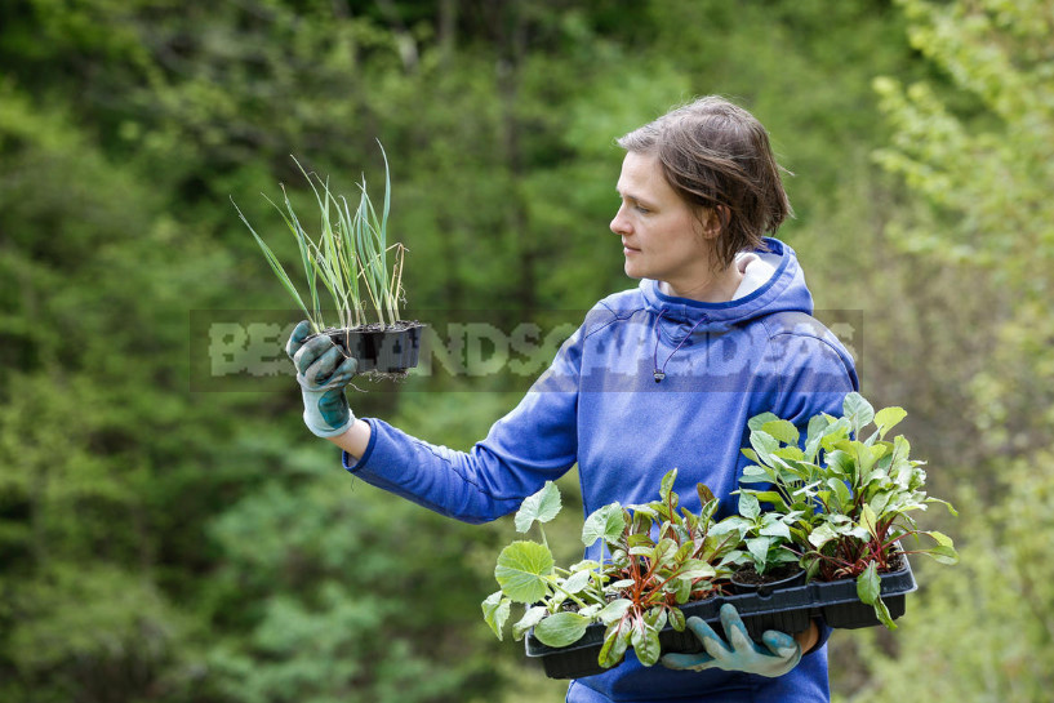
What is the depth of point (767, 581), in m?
3.259
